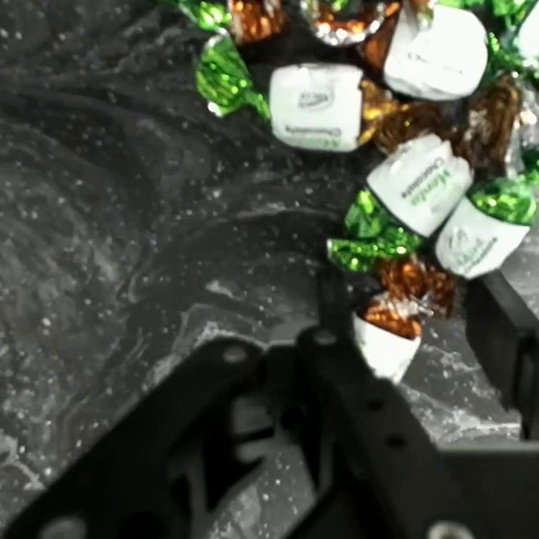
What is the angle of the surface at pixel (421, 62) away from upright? 77 degrees
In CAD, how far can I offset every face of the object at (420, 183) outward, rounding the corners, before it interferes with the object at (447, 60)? 0.9 centimeters
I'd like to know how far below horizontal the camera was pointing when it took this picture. 64 degrees
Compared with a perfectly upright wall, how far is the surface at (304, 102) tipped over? 85 degrees
